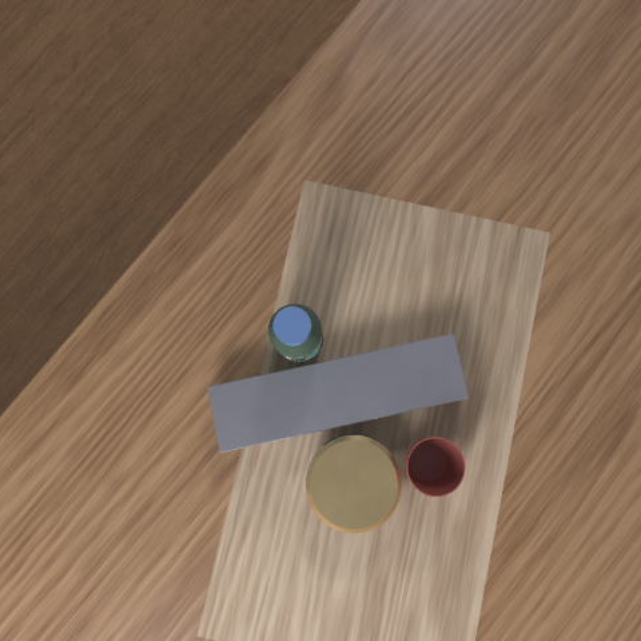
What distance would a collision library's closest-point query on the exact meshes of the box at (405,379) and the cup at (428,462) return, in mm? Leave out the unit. 26
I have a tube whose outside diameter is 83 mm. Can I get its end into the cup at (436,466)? no
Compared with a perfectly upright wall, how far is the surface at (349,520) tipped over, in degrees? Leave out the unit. 90
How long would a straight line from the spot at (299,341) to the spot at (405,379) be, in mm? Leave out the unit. 125
